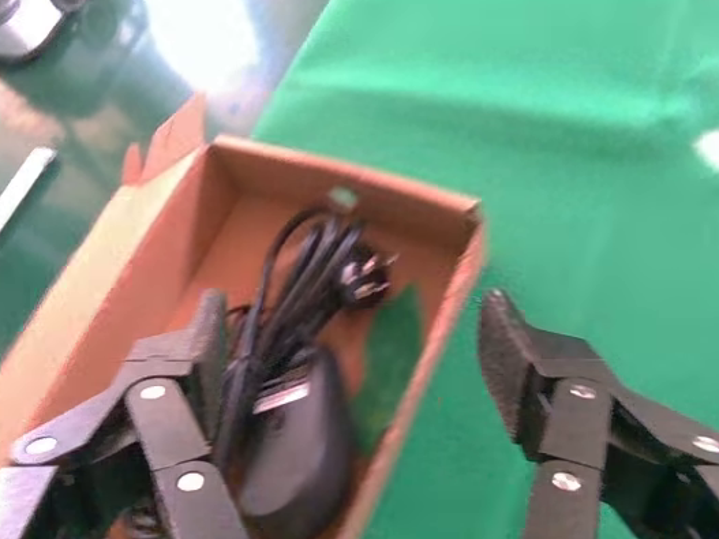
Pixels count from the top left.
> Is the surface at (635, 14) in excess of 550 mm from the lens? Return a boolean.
False
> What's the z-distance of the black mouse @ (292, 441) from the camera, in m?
Approximately 0.290 m.
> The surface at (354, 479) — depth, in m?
I'd say 0.299 m.
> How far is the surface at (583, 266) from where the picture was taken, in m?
Somewhere near 0.330 m.
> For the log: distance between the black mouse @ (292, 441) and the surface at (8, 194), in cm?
It comes to 34.7 cm.
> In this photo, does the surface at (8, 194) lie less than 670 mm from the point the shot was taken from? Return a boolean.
True
